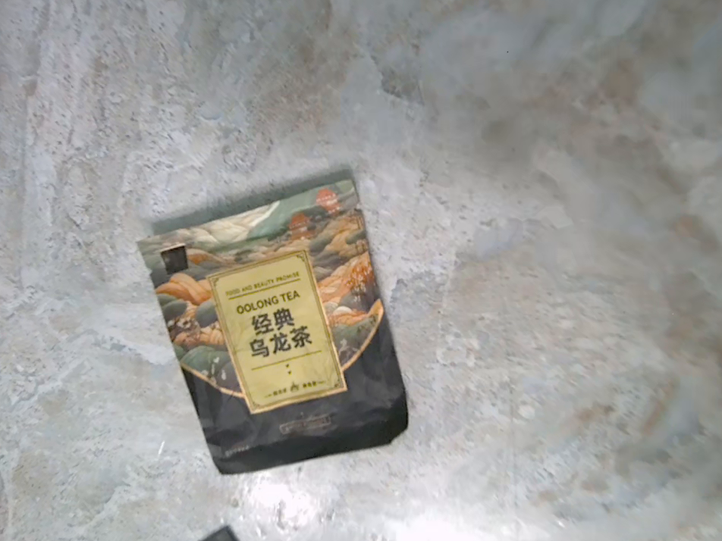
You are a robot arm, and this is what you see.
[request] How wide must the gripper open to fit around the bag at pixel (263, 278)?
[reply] Just about 7.9 cm.
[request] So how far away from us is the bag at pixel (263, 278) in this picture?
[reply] About 17.8 cm from the camera.
